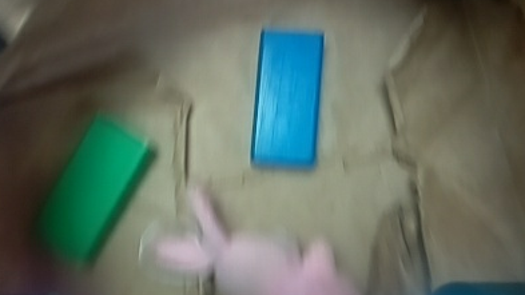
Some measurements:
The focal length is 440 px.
The true width of the green block @ (94,187) is 3 cm.
Edge to edge, the blue block @ (287,96) spans 3 cm.
The distance between the lens and the pink plush toy is 18 cm.
A ruler laid along the blue block @ (287,96) would read about 6 cm.
